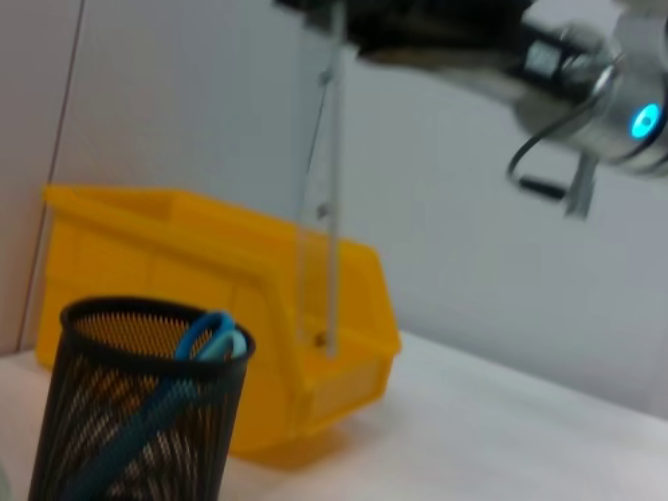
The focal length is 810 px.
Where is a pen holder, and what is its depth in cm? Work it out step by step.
Pixel: (144, 399)
Edges: (48, 391), (234, 425)
Apparent size = √((234 − 48)² + (425 − 391)²) = 189 px
Physical size ≈ 7.7 cm
Depth = focal length × physical size ÷ apparent size = 810 × 7.7 ÷ 189 = 33.0 cm
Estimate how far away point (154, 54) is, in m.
0.632
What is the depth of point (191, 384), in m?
0.318
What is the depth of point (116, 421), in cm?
31.7
